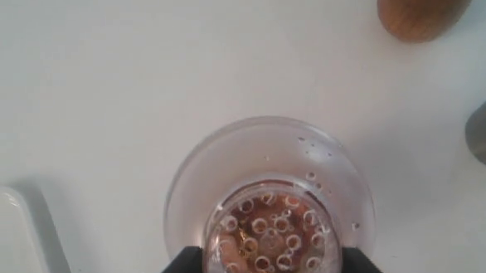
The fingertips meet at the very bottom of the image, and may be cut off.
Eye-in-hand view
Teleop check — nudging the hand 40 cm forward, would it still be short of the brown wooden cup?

No.

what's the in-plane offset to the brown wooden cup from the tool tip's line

12.4 cm right and 7.0 cm up.

